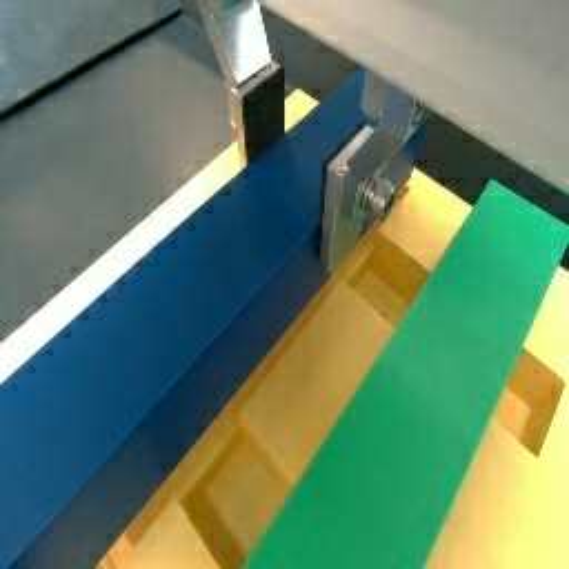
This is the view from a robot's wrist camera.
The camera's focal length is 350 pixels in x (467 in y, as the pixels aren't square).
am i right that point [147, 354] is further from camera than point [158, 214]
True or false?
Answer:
false
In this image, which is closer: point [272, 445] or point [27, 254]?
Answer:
point [272, 445]
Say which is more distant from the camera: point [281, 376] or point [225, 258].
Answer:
point [281, 376]
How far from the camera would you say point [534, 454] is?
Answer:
approximately 13.9 cm
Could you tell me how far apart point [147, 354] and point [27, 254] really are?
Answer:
approximately 20.1 cm
